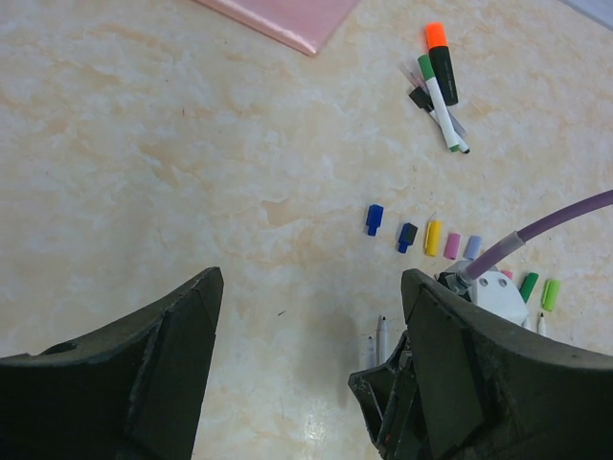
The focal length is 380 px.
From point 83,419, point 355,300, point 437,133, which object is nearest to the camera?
point 83,419

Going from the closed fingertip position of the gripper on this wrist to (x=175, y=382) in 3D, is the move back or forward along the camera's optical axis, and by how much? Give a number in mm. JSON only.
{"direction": "back", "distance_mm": 50}

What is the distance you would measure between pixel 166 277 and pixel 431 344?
0.916 feet

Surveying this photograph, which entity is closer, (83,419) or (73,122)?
(83,419)

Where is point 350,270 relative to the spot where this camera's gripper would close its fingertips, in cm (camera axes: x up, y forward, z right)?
(-2.3, 24.8, 4.0)

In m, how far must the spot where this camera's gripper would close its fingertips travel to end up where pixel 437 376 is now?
0.06

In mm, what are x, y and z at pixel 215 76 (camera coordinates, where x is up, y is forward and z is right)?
(157, 379, -98)

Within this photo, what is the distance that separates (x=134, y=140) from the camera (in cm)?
34.3

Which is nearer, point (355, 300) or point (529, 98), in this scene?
point (355, 300)

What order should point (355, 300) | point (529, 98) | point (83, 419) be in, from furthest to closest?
point (529, 98), point (355, 300), point (83, 419)

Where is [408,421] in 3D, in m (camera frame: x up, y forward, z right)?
(-0.130, 0.253, 0.066)

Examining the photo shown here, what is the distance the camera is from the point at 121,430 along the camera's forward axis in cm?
7.2

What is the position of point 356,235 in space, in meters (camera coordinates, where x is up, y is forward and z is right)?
(-0.005, 0.406, 0.049)

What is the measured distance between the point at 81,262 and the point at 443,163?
40.3 centimetres

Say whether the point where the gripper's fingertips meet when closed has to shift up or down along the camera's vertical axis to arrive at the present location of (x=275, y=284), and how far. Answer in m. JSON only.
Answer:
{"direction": "down", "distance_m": 0.033}

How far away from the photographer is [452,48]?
497 millimetres

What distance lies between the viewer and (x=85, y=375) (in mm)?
61

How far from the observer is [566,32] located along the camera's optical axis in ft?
1.93

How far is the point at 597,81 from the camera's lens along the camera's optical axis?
0.59 metres

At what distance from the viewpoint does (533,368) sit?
6.0 centimetres

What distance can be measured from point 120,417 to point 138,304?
0.916 ft

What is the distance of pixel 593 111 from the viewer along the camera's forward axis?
1.896ft

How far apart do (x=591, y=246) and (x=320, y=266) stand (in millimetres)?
418

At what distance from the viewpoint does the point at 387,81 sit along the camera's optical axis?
0.45 m

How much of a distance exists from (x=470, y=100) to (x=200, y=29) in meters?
0.35

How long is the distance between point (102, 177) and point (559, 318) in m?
0.56

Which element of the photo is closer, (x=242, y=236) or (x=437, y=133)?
(x=242, y=236)
